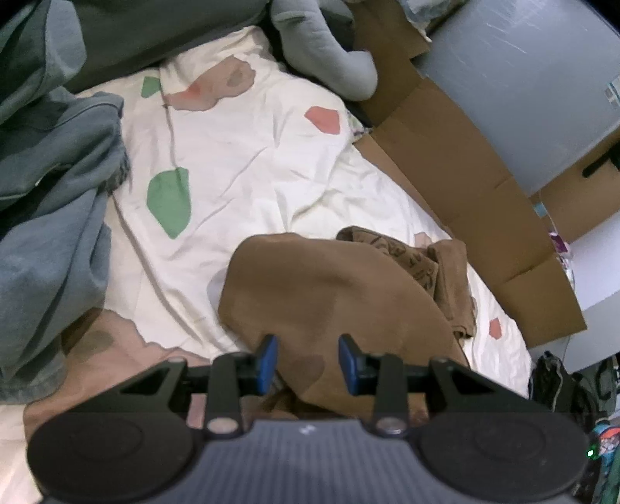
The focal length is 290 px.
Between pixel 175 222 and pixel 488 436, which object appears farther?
pixel 175 222

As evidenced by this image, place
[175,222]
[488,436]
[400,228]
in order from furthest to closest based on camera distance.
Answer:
[400,228], [175,222], [488,436]

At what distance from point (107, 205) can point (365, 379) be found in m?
0.256

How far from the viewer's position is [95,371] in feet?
0.527

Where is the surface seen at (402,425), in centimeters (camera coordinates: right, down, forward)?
(2.1, 3.6, 5.6)

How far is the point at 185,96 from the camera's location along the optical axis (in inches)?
12.30

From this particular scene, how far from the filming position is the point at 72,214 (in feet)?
0.451

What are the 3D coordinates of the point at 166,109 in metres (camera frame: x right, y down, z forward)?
(-0.184, -0.207, 0.291)

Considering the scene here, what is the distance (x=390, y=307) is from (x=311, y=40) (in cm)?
44.3

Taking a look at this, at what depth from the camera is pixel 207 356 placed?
0.726 ft

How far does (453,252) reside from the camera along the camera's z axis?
0.407 meters

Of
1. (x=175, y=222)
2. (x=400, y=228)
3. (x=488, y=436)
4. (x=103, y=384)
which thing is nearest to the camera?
(x=488, y=436)

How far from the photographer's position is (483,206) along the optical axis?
0.595m

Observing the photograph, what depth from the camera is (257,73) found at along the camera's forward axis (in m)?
0.365

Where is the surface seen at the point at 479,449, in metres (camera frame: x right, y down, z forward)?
(0.036, 0.037, 0.043)

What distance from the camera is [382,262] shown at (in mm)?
212

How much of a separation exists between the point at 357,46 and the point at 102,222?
2.150ft

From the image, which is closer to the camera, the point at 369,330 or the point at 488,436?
the point at 488,436

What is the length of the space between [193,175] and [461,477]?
31.1 centimetres

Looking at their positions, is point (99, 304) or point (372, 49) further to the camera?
point (372, 49)

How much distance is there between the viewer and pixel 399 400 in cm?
6.9

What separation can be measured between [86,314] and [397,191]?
54.3 cm

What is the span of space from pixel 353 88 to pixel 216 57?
25.3 centimetres
